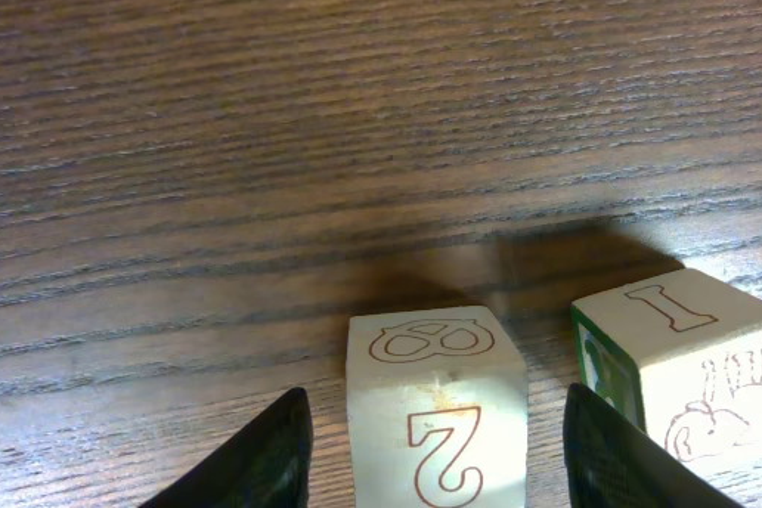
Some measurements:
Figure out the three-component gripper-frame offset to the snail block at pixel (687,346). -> right 45 mm; up 18 mm; back 2 mm
